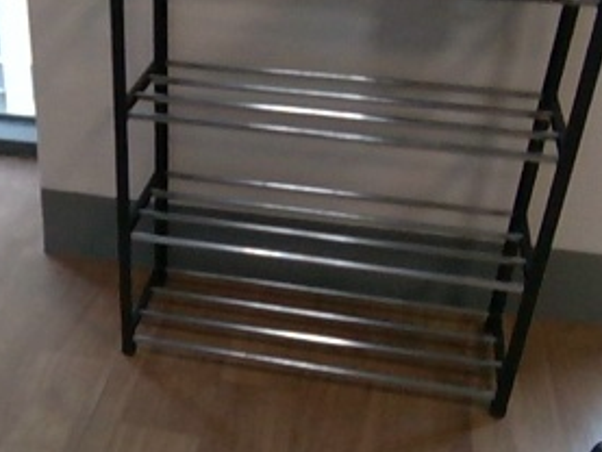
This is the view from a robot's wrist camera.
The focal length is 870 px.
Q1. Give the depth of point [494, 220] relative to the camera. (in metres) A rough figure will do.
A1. 1.30 m

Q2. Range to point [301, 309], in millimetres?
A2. 1225 mm

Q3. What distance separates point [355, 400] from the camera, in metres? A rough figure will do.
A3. 1.07 m

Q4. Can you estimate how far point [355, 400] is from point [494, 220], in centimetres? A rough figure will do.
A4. 38 cm

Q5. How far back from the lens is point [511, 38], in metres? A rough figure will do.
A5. 1.14 m

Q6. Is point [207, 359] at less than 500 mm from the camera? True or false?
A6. false

